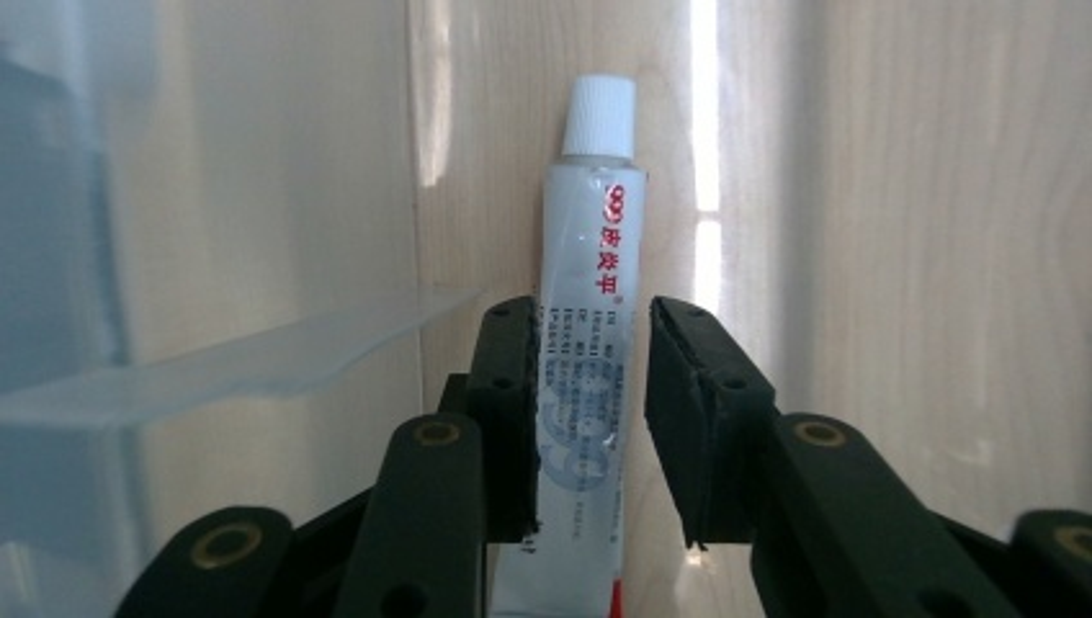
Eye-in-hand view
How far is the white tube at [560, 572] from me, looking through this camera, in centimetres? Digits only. 10
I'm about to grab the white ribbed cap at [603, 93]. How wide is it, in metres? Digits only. 0.01
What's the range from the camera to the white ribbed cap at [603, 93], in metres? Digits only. 0.09
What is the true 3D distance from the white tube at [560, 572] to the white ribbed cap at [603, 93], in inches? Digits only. 3
